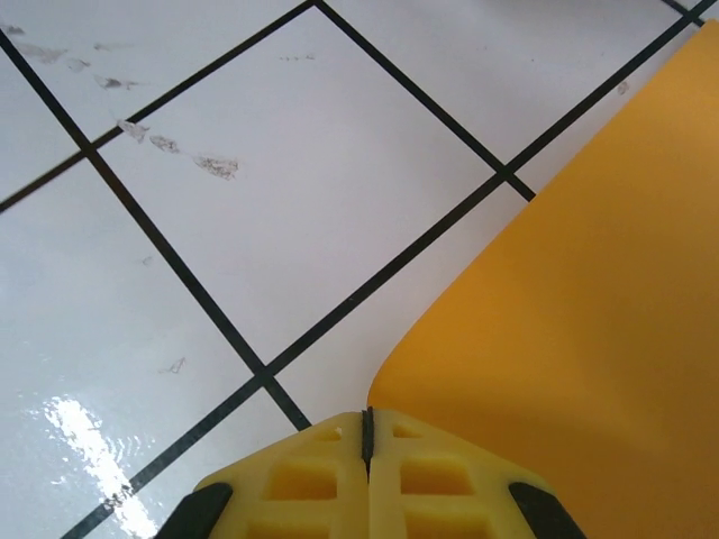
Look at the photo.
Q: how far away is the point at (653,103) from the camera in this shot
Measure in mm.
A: Looks like 147 mm.
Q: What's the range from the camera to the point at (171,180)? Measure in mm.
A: I'd say 147 mm.
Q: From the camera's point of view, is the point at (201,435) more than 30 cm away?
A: No.
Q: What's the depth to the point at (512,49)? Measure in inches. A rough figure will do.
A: 6 in.
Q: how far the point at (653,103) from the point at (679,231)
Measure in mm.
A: 47 mm
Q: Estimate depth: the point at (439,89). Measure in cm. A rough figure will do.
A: Somewhere near 16 cm.
